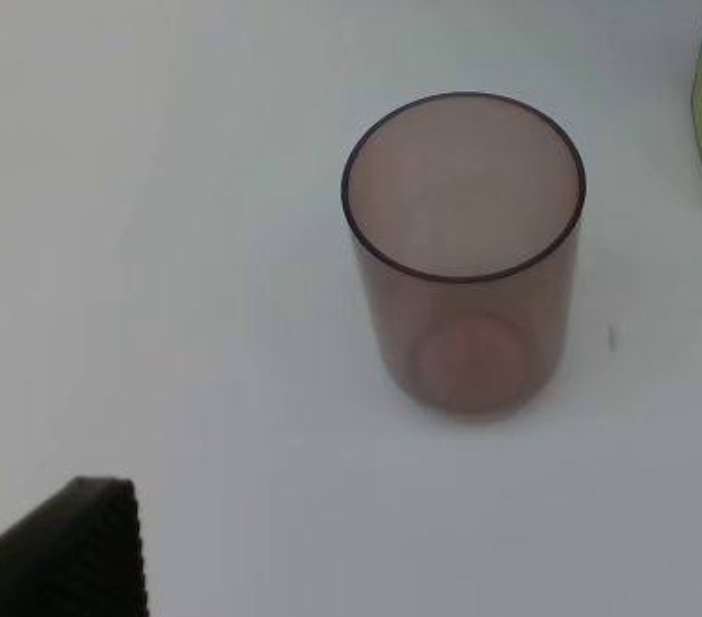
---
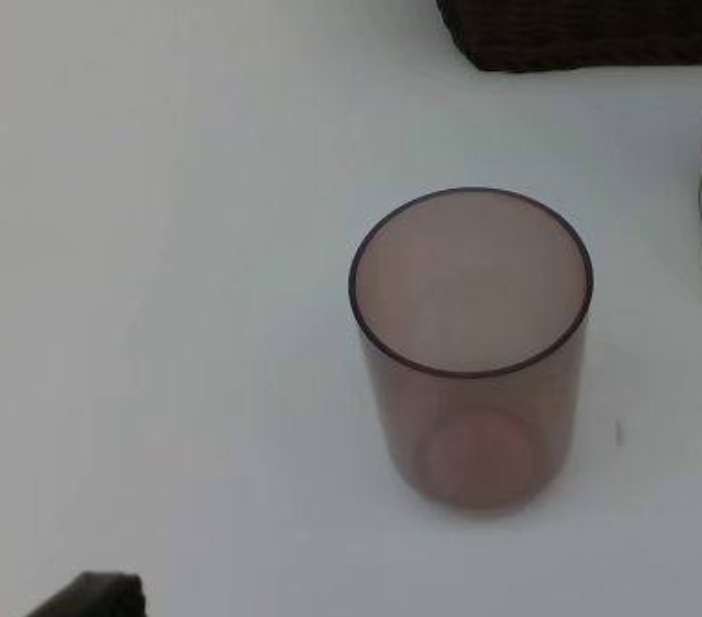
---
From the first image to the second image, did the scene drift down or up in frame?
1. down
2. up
1

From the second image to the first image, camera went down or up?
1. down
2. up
1

